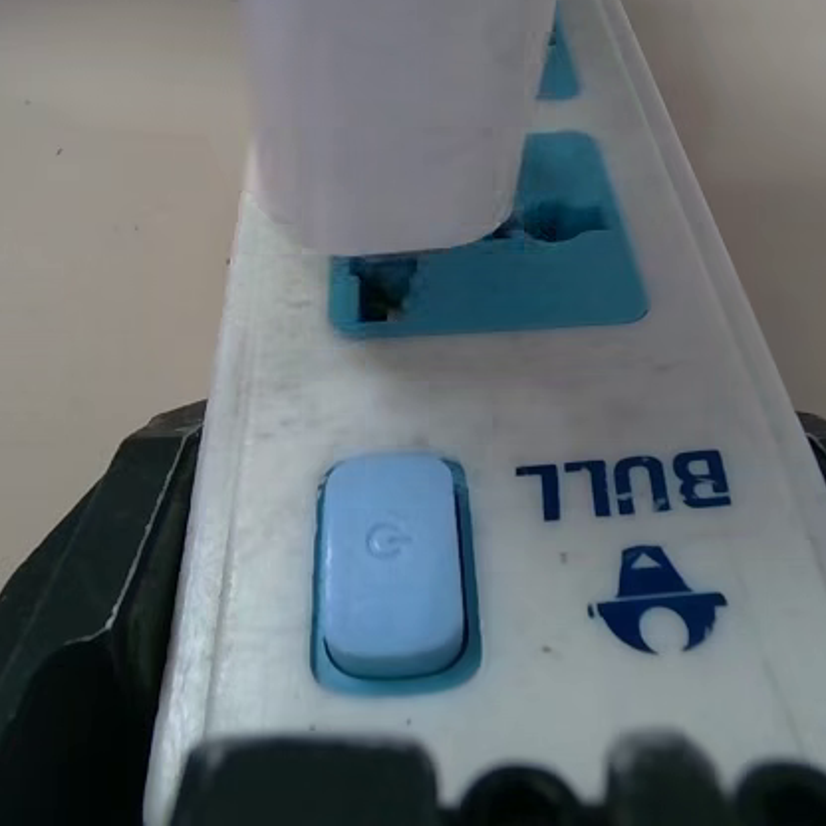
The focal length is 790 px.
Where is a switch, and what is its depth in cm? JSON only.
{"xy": [386, 564], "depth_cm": 6.5}
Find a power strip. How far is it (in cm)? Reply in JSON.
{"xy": [628, 449], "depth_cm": 7.2}
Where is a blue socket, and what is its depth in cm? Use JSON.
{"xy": [558, 261], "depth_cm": 8.5}
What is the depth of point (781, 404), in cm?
7.4
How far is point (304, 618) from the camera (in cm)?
6.3
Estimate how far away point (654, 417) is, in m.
0.074
